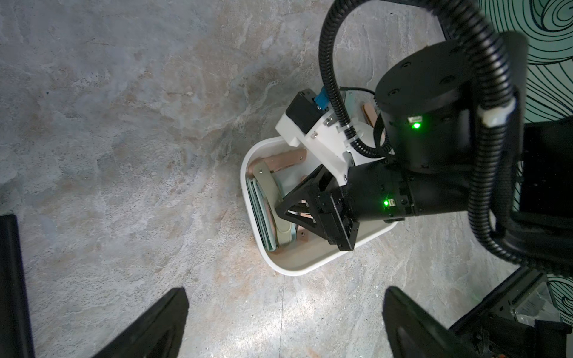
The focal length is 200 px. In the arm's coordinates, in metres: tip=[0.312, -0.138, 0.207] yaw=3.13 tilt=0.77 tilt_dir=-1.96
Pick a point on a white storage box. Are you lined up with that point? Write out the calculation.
White storage box: at (299, 257)
Spot straight below the gripper: (234, 255)
Offset right in the image: about 0.083 m
Offset up in the image: about -0.003 m
Image right, in the arm's axes = (cos(yaw), sin(yaw)) = (cos(3.13), sin(3.13)) = (-1.000, 0.012)
Image up, in the arm's axes = (-sin(yaw), cos(yaw)) = (-0.012, -1.000)
Move = offset right * image right + offset up * image up = 0.083 * (-1.000, 0.012) + (-0.003) * (-0.012, -1.000) = (-0.083, 0.004) m
Goal = tip + move = (0.312, -0.138) + (-0.083, 0.004) = (0.229, -0.134) m
Distance to move = sqrt((-0.083)^2 + 0.004^2) = 0.083 m
Lined up (within 0.02 m)? 0.083 >= 0.02, so no
